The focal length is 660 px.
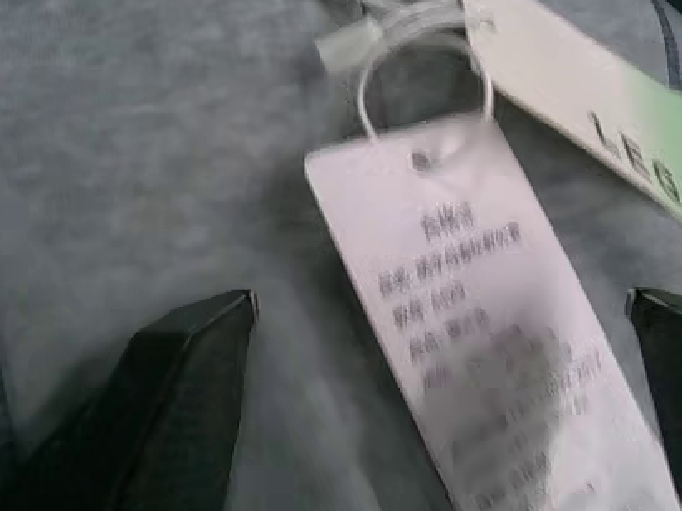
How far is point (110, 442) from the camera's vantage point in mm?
64

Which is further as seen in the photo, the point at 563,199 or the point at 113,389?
the point at 563,199

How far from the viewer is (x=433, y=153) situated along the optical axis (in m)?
0.11

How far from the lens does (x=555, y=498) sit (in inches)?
4.07

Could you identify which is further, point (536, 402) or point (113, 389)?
point (536, 402)

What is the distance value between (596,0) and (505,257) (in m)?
0.09

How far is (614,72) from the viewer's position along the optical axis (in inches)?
5.69

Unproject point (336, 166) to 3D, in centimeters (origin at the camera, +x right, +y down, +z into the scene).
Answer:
(-0.1, -1.4, 10.8)

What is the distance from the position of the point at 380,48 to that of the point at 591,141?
4.5 centimetres

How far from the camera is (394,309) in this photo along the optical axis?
10.3 cm

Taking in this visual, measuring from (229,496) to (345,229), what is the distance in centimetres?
4.3

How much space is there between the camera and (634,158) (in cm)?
13.1

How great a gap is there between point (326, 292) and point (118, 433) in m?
0.05

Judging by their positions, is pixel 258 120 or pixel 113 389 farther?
pixel 258 120

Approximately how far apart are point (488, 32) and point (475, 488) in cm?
8.3

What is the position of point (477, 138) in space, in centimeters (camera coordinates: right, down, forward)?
(2.5, -2.1, 11.8)

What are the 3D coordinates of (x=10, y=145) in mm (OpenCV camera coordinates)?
(-51, -17, 106)

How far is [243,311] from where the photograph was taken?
8.6 centimetres

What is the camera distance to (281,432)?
0.10 m

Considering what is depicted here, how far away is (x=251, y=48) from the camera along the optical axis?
12.4 centimetres

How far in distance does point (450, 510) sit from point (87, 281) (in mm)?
66
